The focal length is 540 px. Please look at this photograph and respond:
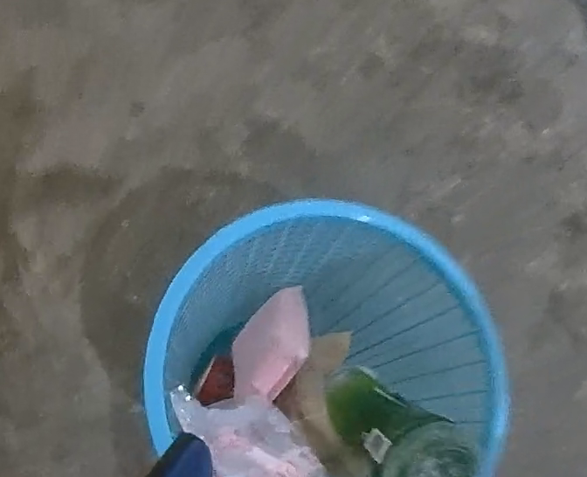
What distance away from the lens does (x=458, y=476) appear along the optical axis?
12.08 inches

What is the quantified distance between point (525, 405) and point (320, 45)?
1.732 ft

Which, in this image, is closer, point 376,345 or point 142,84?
point 376,345

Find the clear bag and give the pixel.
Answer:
(253,460)

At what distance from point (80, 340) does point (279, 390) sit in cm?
21.4

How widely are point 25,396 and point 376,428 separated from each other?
32.1 cm

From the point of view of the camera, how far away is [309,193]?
0.598 metres

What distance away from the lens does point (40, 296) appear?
18.67 inches

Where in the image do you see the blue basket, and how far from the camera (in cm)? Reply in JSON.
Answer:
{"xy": [463, 310], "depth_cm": 38.4}

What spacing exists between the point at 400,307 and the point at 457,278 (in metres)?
0.065

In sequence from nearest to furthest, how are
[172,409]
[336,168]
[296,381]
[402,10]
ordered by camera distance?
[172,409] < [296,381] < [336,168] < [402,10]

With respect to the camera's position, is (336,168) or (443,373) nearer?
(443,373)

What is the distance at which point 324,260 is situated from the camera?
0.417m

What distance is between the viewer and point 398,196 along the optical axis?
24.92 inches

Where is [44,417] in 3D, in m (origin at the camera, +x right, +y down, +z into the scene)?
(-0.235, 0.151, 0.437)

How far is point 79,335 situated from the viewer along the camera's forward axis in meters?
0.473

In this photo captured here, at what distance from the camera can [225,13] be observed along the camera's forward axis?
653 millimetres

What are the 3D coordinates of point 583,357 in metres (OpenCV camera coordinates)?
(0.387, 0.158, 0.637)

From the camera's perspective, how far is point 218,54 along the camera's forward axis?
0.627 metres
